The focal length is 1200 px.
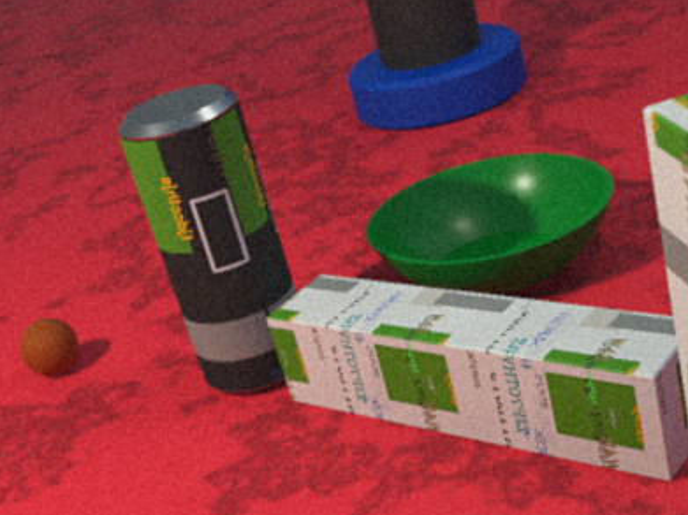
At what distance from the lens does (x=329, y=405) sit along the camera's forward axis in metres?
0.514

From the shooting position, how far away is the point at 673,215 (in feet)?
0.819

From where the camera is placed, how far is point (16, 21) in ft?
5.274

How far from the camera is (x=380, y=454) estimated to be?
0.475m

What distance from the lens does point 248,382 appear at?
0.536m

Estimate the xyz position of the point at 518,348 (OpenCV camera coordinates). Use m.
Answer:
(0.063, 0.033, 0.436)

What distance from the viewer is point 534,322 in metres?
0.450

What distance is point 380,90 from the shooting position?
0.806 meters

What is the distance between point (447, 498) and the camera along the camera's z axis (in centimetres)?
43.9

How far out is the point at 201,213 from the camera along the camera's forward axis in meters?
0.502

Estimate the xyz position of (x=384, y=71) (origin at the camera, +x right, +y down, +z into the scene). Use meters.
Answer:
(0.028, -0.128, 0.830)
